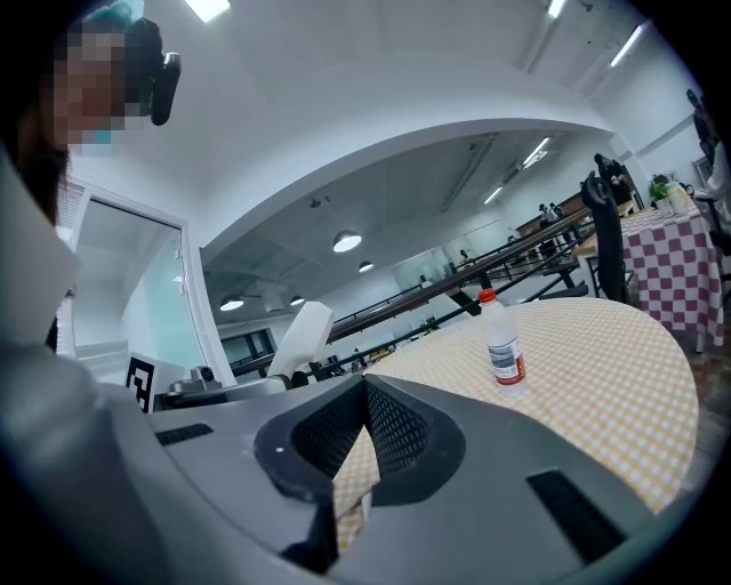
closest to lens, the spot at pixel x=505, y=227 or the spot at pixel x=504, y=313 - the spot at pixel x=504, y=313
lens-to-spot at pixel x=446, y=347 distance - 62 centimetres
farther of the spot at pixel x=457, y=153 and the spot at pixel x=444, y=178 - the spot at pixel x=444, y=178
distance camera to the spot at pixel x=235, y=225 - 126 centimetres
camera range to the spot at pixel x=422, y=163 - 333 centimetres
